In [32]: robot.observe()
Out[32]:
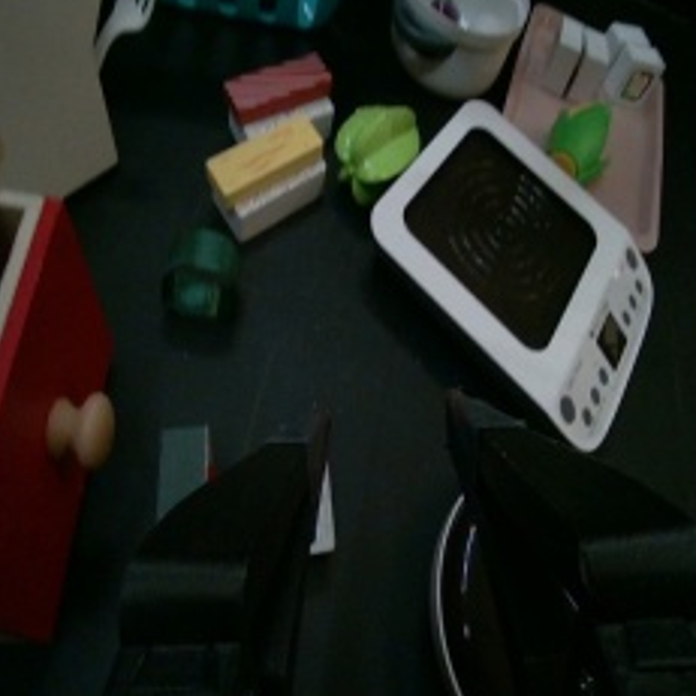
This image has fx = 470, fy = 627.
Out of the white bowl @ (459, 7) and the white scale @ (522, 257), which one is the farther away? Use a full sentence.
Between the white bowl @ (459, 7) and the white scale @ (522, 257), the greater distance from the camera belongs to the white bowl.

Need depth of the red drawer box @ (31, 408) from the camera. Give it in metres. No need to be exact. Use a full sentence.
Judging by eye, the red drawer box @ (31, 408) is 0.17 m from the camera.

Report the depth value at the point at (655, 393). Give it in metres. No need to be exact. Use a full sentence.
From the viewpoint of this photo, the point at (655, 393) is 0.33 m away.

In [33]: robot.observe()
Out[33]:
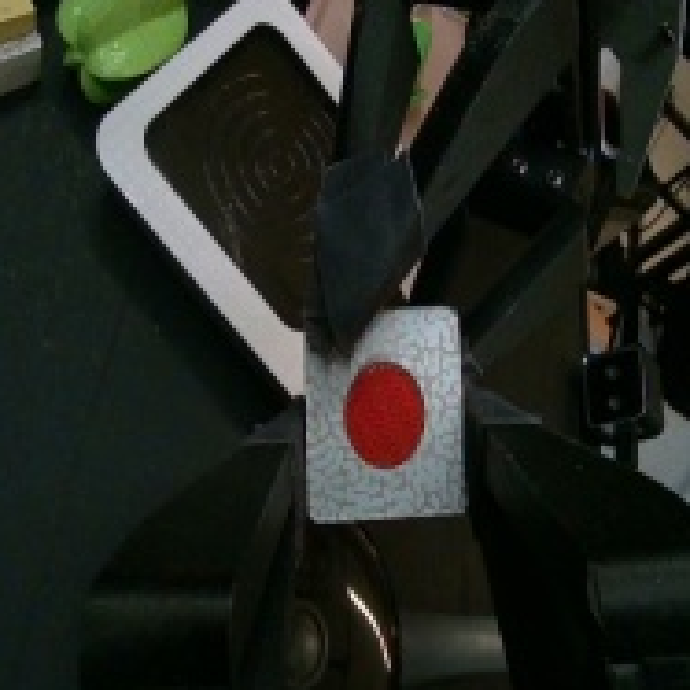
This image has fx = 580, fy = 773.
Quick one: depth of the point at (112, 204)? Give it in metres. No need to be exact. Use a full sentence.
The camera sees the point at (112, 204) at a depth of 0.30 m.

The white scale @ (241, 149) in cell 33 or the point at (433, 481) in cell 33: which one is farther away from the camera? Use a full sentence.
Of the two, the white scale @ (241, 149) in cell 33 and the point at (433, 481) in cell 33, the farther is the white scale @ (241, 149) in cell 33.

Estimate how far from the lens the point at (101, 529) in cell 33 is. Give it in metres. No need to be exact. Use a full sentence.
Along the camera's viewing axis, the point at (101, 529) in cell 33 is 0.25 m out.

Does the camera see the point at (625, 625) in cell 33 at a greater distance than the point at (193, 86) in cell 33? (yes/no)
no

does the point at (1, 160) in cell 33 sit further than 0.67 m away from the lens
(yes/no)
no

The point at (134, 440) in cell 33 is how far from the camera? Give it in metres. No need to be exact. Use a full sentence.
The point at (134, 440) in cell 33 has a depth from the camera of 0.27 m.

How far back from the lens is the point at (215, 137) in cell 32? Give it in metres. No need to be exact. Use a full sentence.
From where the picture was taken, the point at (215, 137) in cell 32 is about 0.33 m away.

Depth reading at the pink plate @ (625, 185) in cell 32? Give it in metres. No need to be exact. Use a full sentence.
In camera coordinates, the pink plate @ (625, 185) in cell 32 has a depth of 0.40 m.

